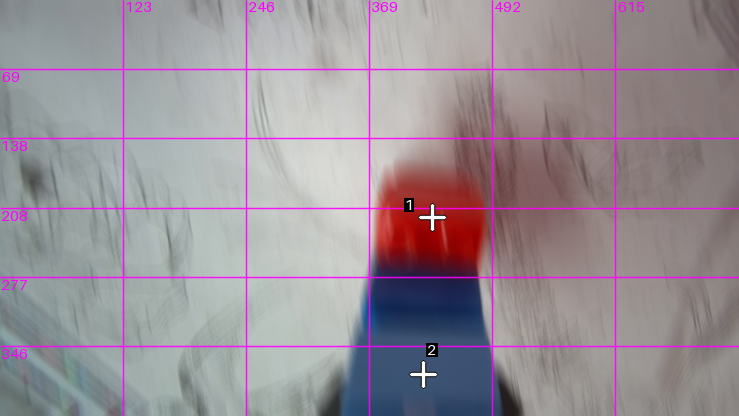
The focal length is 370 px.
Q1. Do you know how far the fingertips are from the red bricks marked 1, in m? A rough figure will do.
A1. 0.04 m, roughly.

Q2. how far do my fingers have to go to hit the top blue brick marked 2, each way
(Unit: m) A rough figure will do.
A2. It needs 0.00 m to the right, 0.02 m up and 0.01 m back.

